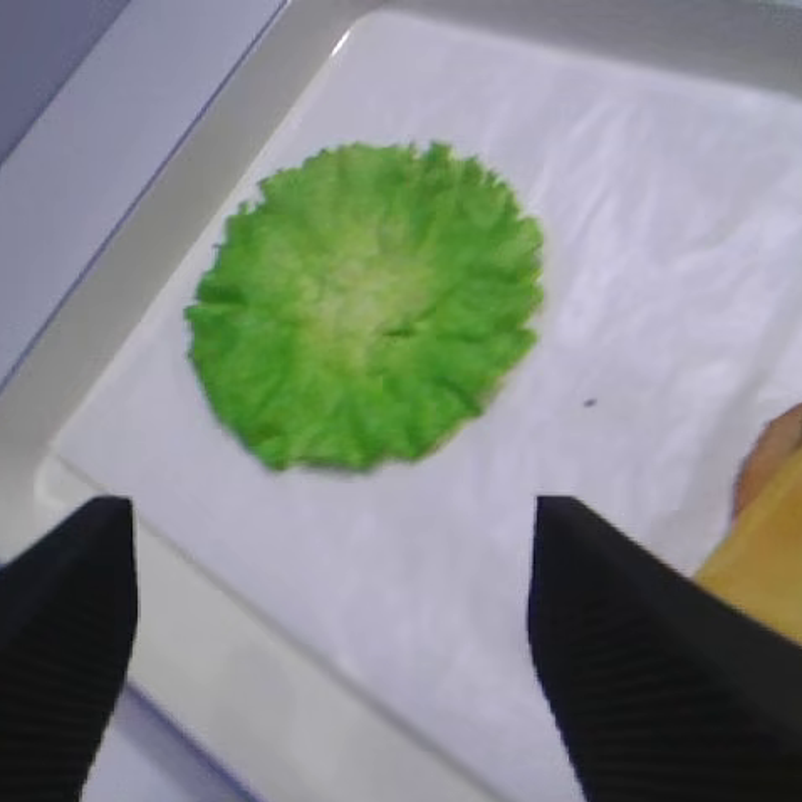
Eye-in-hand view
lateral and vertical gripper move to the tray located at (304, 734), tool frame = 1 centimeter left, then 9 centimeters down
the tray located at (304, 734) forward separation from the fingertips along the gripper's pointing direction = 6 centimeters
